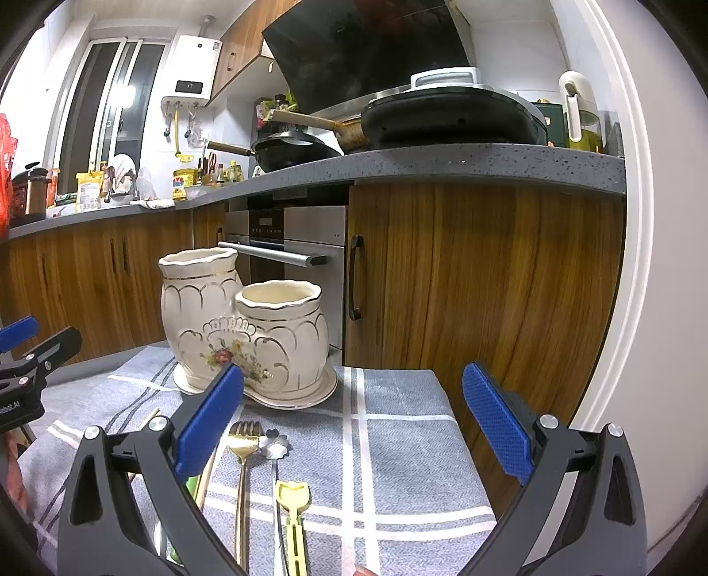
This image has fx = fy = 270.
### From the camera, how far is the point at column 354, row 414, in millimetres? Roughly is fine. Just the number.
256

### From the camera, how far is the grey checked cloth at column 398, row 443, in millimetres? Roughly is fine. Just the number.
215

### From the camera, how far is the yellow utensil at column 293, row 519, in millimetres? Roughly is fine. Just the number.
135

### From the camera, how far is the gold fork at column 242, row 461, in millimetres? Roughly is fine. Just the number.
175

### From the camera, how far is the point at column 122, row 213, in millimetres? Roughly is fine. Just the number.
866

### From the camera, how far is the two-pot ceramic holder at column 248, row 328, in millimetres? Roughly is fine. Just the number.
220

